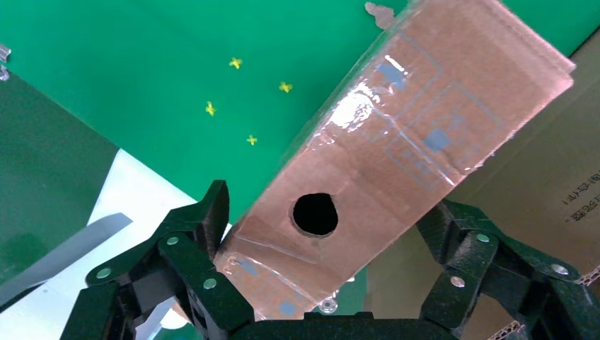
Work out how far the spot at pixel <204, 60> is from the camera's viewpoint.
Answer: The spot at pixel <204, 60> sits about 13.8 in away.
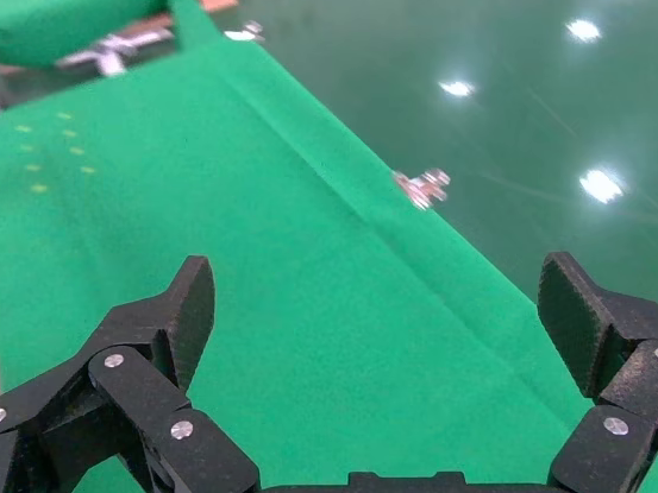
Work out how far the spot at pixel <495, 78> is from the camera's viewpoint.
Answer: The spot at pixel <495, 78> sits about 32.2 in away.
